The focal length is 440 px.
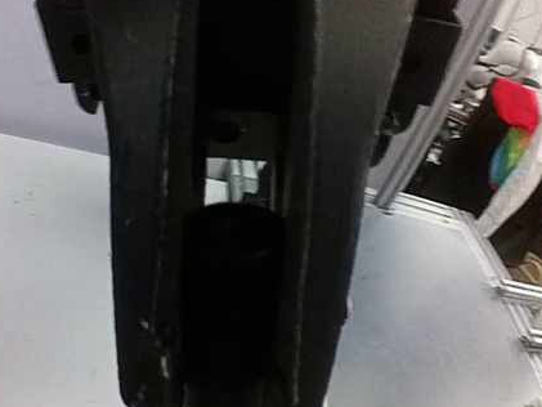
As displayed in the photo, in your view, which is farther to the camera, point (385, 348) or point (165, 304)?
point (385, 348)

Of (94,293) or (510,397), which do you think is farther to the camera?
(510,397)

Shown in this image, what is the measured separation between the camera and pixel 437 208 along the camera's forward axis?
36.36 inches

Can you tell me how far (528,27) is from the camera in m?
3.88

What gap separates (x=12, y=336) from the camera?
0.37m

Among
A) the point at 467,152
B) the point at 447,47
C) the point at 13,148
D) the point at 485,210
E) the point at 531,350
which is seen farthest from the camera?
the point at 467,152

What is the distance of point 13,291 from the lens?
0.41 meters

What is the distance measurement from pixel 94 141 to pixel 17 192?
0.18m

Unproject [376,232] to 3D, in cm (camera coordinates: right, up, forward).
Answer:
(18.5, -5.0, 75.5)

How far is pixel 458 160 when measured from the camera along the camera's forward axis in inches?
58.20

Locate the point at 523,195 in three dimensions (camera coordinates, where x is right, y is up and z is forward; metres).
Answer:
(0.816, 0.029, 1.262)

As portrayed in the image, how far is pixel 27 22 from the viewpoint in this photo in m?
0.55

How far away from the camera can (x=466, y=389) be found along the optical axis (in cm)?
52.9

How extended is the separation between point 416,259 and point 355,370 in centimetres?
30.0

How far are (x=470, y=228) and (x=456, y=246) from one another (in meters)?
0.12

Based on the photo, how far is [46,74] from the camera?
1.963 ft

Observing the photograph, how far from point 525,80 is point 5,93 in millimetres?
1873

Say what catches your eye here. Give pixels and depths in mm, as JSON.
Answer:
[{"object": "dark cap", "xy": [231, 282], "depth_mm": 54}]
